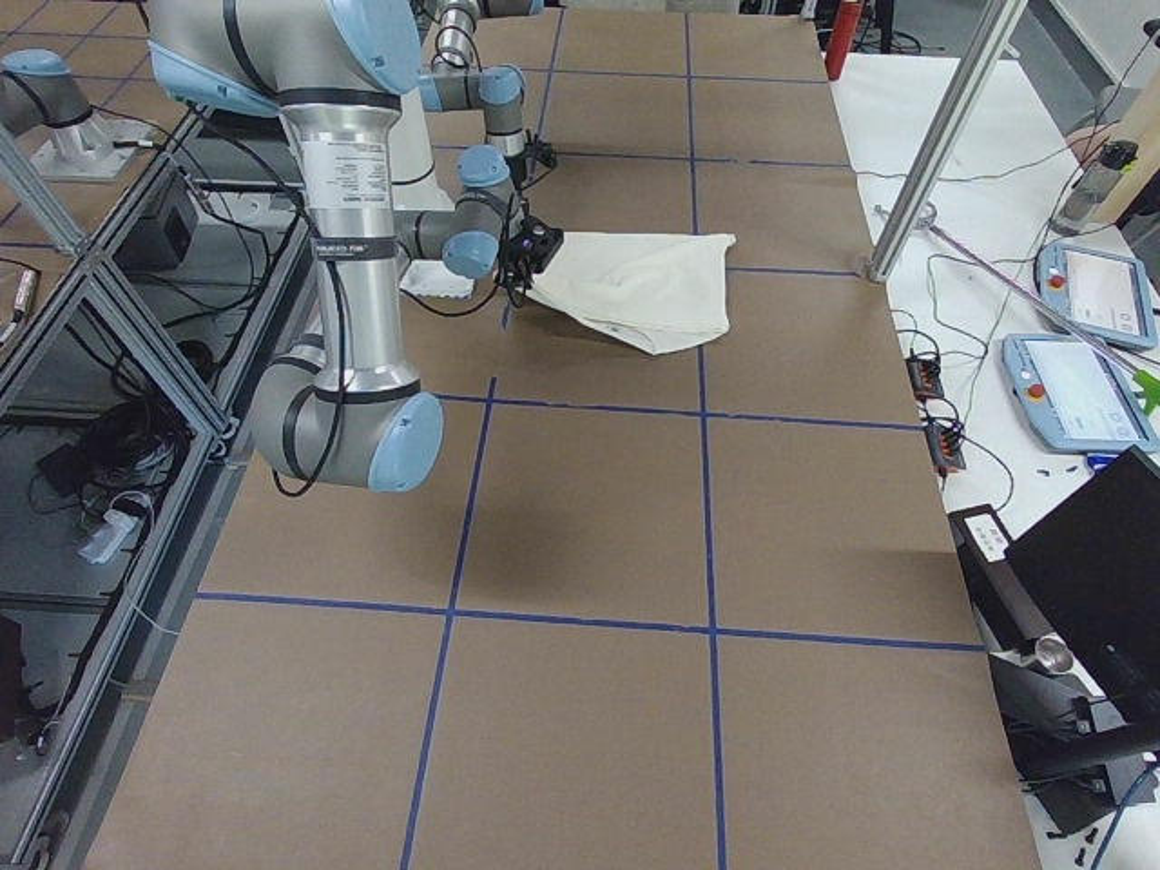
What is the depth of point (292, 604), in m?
1.030
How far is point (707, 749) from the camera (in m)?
0.914
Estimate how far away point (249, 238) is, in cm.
261.1
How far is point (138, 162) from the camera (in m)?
1.707
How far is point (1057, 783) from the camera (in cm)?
95.9
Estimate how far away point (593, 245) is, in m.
1.482
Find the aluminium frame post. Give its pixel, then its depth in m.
(994, 33), 1.024 m
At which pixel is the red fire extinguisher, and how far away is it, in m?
(838, 53), 2.066 m
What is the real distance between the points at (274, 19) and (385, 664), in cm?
80.8
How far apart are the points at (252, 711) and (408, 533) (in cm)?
32.6
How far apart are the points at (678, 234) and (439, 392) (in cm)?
65.9
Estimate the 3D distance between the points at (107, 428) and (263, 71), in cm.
185.2
